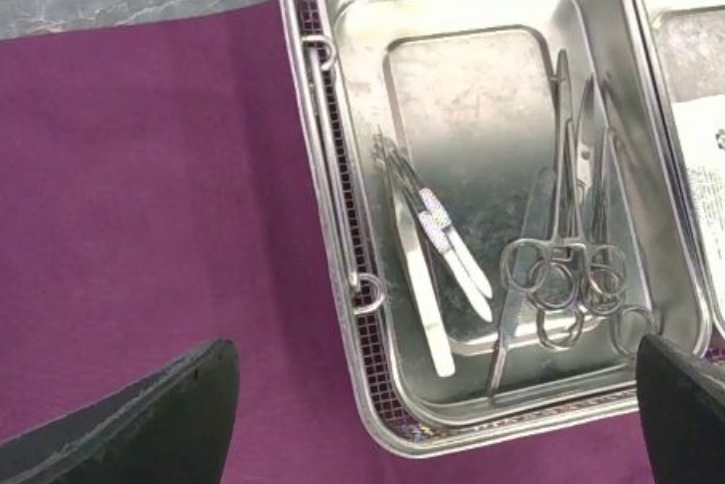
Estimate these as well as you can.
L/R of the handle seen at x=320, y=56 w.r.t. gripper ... Left.
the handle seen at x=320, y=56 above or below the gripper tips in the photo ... Above.
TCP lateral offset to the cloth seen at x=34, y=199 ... 0.20 metres left.
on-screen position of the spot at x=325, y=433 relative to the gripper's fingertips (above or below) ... Below.
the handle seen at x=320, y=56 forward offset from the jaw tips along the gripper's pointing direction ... 0.19 metres.
